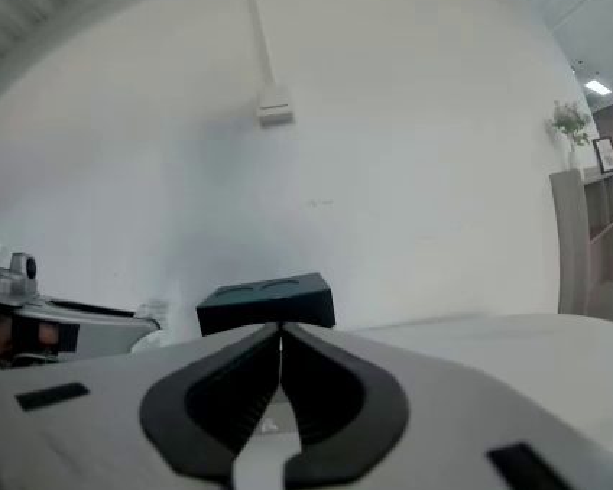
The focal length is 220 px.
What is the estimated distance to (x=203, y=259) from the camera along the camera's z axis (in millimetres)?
494

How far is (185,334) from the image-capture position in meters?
0.504

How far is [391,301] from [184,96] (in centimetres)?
77.7

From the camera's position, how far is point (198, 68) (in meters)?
0.452

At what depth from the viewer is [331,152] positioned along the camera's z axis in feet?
1.649

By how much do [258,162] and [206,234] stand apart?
217mm

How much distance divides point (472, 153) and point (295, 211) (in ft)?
1.805

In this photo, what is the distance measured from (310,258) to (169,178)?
16.06 inches

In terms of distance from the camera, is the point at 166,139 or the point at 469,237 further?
the point at 469,237

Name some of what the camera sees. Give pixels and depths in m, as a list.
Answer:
- box (265, 304): 0.367 m

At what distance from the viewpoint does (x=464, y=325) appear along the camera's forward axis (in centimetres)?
52.1

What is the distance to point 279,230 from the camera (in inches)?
19.88

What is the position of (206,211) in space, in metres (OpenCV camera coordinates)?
(-0.242, -0.077, 0.487)

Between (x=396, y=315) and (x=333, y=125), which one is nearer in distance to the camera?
(x=333, y=125)

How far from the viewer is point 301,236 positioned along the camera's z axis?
0.510 meters

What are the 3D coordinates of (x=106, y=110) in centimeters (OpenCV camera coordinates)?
(-62.5, -40.7, 43.3)

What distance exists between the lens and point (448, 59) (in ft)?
1.690
